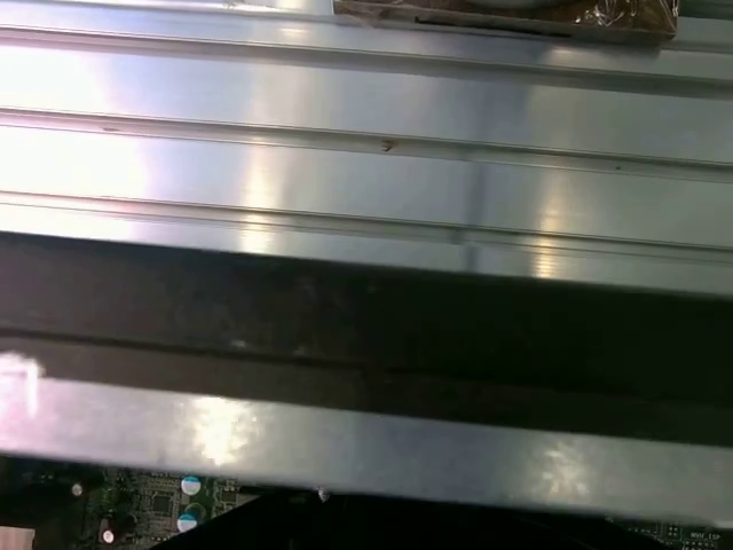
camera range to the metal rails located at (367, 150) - 0.22 meters
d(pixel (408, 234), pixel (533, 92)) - 0.09 meters
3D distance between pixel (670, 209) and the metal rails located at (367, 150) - 0.15 meters
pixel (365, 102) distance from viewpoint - 0.22 meters
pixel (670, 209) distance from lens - 0.21 meters
